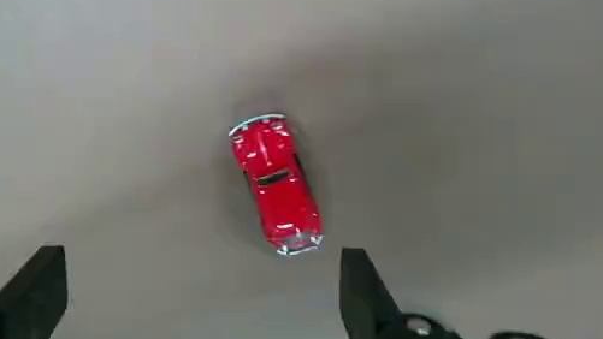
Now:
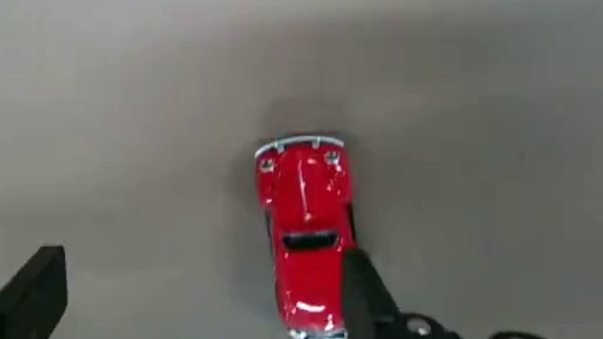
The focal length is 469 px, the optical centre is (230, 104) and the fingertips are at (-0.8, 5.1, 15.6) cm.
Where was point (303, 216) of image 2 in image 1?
[266, 164]
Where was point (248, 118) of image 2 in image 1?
[219, 115]
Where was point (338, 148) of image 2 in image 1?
[281, 119]
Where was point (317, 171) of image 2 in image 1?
[270, 136]
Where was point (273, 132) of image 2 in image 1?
[238, 120]
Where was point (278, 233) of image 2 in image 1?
[252, 179]
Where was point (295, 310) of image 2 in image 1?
[273, 228]
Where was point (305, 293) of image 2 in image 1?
[277, 215]
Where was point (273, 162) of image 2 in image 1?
[242, 137]
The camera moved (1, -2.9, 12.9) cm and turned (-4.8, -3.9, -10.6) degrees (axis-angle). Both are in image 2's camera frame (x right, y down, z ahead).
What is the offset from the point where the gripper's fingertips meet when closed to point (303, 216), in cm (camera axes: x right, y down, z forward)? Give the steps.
In image 1: (266, 164)
Lens distortion: small
With the camera's turn undone = (266, 164) rotated by (4.8, 3.9, 10.6) degrees = (290, 133)
Disparity in y = 133 - 216 = -83 px
Pixels from centre = 133 - 104 = 29 px
Depth = (focal length * move down - pixels from centre * move ahead) / disparity = (469 * (-2.9) - 29 * 12.9) / (-83) = (-1360.1 - 374.1) / (-83) = -1734.2 / (-83) = 20.9 cm
Right of the camera = (x - centre x) * depth / focal length = (303 - 230) * 20.9 / 469 = 3.3 cm
Down from the camera = (y - centre y) * depth / focal length = (216 - 104) * 20.9 / 469 = 5.0 cm
From the fingertips = (right, down, depth) - fingertips = (3.3, 5.0, 20.9) - (-0.8, 5.1, 15.6) = (4.1, -0.1, 5.3) cm
Between the fingers? no
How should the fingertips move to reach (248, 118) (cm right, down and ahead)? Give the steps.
In image 1: (219, 115)
Lens distortion: small
With the camera's turn undone = (219, 115) rotated by (4.8, 3.9, 10.6) degrees = (253, 77)
Disparity in y = 77 - 118 = -41 px
Pixels from centre = 77 - 104 = -27 px
Depth = (focal length * move down - pixels from centre * move ahead) / disparity = (469 * (-2.9) - (-27) * 12.9) / (-41) = (-1360.1 - (-348.3)) / (-41) = -1011.8 / (-41) = 24.7 cm
Right of the camera = (x - centre x) * depth / focal length = (248 - 230) * 24.7 / 469 = 0.9 cm
Down from the camera = (y - centre y) * depth / focal length = (118 - 104) * 24.7 / 469 = 0.7 cm
From the fingertips = (right, down, depth) - fingertips = (0.9, 0.7, 24.7) - (-0.8, 5.1, 15.6) = (1.7, -4.4, 9.1) cm
Between the fingers? no
